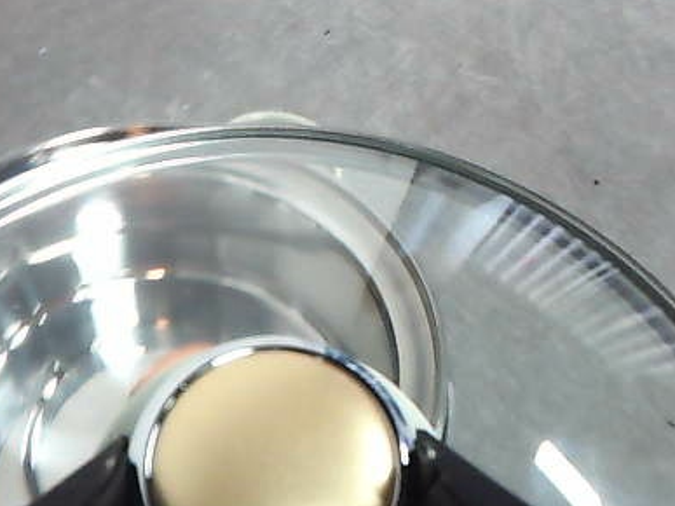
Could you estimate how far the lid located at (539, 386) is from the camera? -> 47.4 centimetres.
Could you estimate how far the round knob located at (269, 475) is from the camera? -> 10.9 centimetres.
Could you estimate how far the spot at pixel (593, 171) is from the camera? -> 58.4 centimetres.
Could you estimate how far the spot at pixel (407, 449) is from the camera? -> 11.6 centimetres.
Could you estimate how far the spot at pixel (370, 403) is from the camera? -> 11.7 centimetres.
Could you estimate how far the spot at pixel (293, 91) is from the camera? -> 61.2 centimetres.
